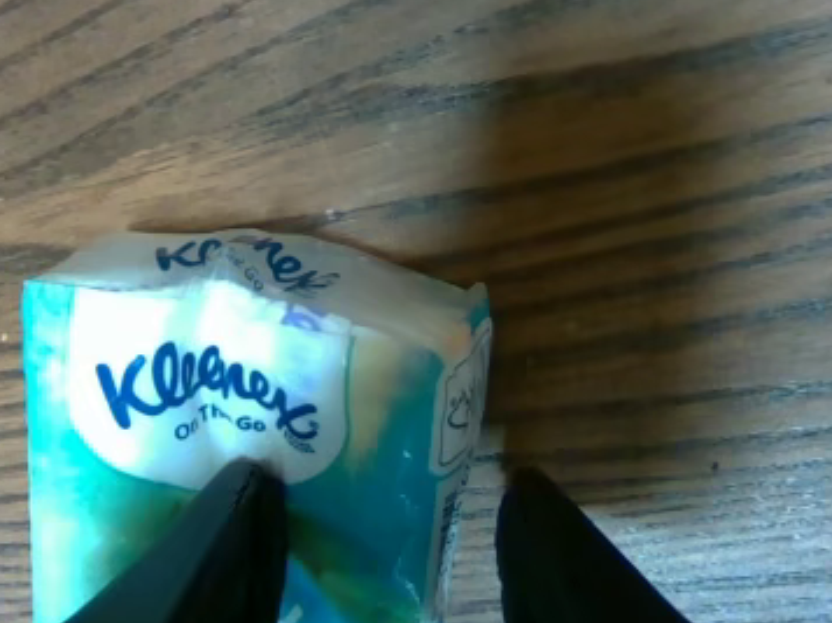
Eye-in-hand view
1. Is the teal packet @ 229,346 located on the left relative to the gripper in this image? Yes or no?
yes
